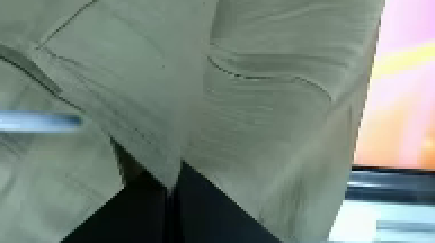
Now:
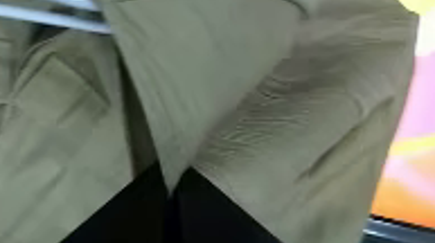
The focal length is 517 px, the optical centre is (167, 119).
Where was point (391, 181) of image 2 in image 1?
[378, 125]
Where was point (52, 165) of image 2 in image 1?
[4, 166]
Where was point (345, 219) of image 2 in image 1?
[334, 176]
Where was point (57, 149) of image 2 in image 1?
[6, 149]
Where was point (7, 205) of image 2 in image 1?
out of view
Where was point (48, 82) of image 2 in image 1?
out of view
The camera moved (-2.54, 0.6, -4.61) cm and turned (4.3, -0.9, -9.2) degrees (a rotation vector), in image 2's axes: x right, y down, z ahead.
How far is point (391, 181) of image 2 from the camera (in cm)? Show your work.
In image 1: (378, 125)
Lens distortion: small
Without the rotation = (378, 125) rotated by (-4.3, 0.9, 9.2) degrees = (382, 199)
Disparity in y = 199 − 181 = 18 px
Pixels from centre = 199 − 119 = 80 px
Depth = (focal length × move down − pixels from centre × move ahead) / disparity = (517 × 0.6 − 80 × (-4.61)) / 18 = (310.2 − (-368.8)) / 18 = 679 / 18 = 37.7 cm
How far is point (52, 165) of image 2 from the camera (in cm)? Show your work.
In image 1: (4, 166)
Lens distortion: small
Without the rotation = (4, 166) rotated by (-4.3, 0.9, 9.2) degrees = (3, 179)
Disparity in x = 3 − 52 = -49 px
Pixels from centre = 3 − 167 = -164 px
Depth = (focal length × move right − pixels from centre × move ahead) / disparity = (517 × (-2.54) − (-164) × (-4.61)) / (-49) = (-1313.18 − 756.04) / (-49) = -2069.22 / (-49) = 42.2 cm
